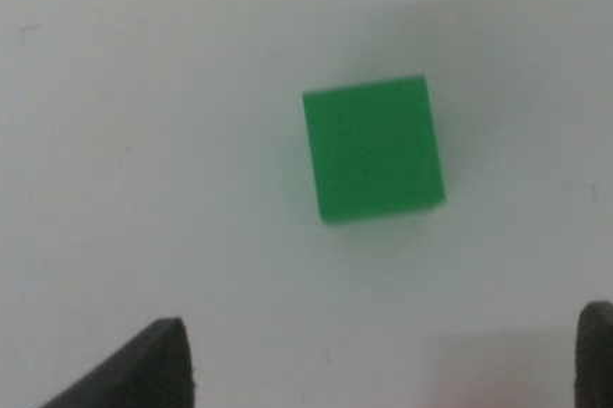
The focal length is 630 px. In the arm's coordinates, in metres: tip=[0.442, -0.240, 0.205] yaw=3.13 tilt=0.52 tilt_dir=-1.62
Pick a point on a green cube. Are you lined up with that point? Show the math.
Green cube: pixel (369, 122)
Spot straight below the gripper: (382, 313)
Offset right in the picture ~ -0.002 m
Offset up in the picture ~ 0.078 m
Picture right, in the arm's axes = (cos(yaw), sin(yaw)) = (cos(3.13), sin(3.13)) = (-1.000, 0.012)
Picture up, in the arm's axes = (-sin(yaw), cos(yaw)) = (-0.012, -1.000)
Move = offset right * picture right + offset up * picture up = -0.002 * (-1.000, 0.012) + 0.078 * (-0.012, -1.000) = (0.001, -0.078) m
Goal = tip + move = (0.442, -0.240) + (0.001, -0.078) = (0.443, -0.318) m
Length of the move = sqrt(0.001**2 + (-0.078)**2) = 0.078 m
Lined up (within 0.02 m)? 0.078 >= 0.02, so no
